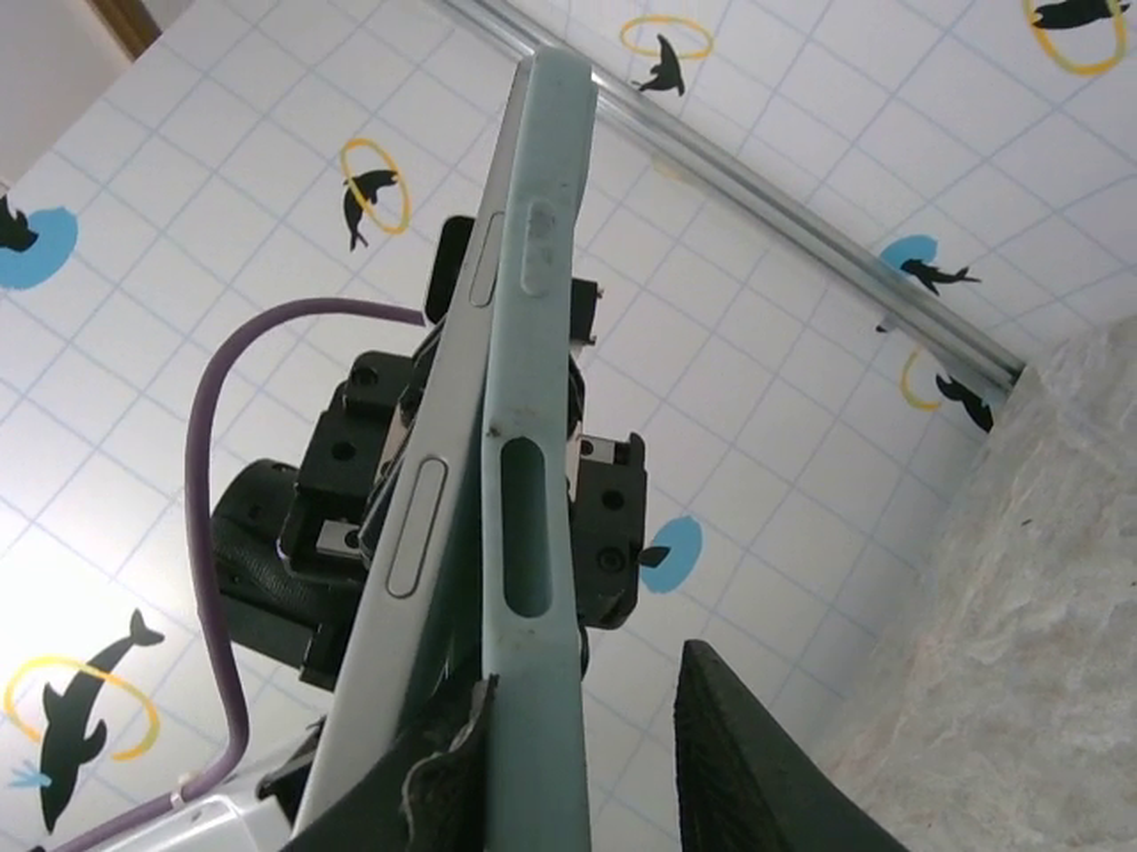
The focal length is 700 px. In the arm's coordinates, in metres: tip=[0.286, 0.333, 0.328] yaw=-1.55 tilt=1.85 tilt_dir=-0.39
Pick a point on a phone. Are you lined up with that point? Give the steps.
Phone: at (421, 506)
Where the gripper would land if lowered straight down: below the picture
Offset right in the picture ≈ 0.004 m
Offset up in the picture ≈ 0.008 m
Picture right, in the arm's axes = (cos(yaw), sin(yaw)) = (cos(-1.55), sin(-1.55)) = (0.021, -1.000)
Picture up, in the arm's axes = (-sin(yaw), cos(yaw)) = (1.000, 0.021)
Move = offset right * picture right + offset up * picture up = 0.004 * (0.021, -1.000) + 0.008 * (1.000, 0.021) = (0.008, -0.004) m
Target = tip + move = (0.286, 0.333) + (0.008, -0.004) = (0.294, 0.329) m
Distance to move = sqrt(0.008^2 + (-0.004)^2) = 0.009 m
Lined up (within 0.02 m)? 0.009 < 0.02, so yes
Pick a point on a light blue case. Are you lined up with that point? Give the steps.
Light blue case: at (533, 373)
Where the gripper would land if lowered straight down: below the picture
Offset right in the picture ≈ 0.030 m
Offset up in the picture ≈ 0.008 m
Picture right, in the arm's axes = (cos(yaw), sin(yaw)) = (cos(-1.55), sin(-1.55)) = (0.021, -1.000)
Picture up, in the arm's axes = (-sin(yaw), cos(yaw)) = (1.000, 0.021)
Move = offset right * picture right + offset up * picture up = 0.030 * (0.021, -1.000) + 0.008 * (1.000, 0.021) = (0.009, -0.030) m
Target = tip + move = (0.286, 0.333) + (0.009, -0.030) = (0.295, 0.303) m
Distance to move = sqrt(0.009^2 + (-0.030)^2) = 0.031 m
Lined up (within 0.02 m)? 0.031 >= 0.02, so no
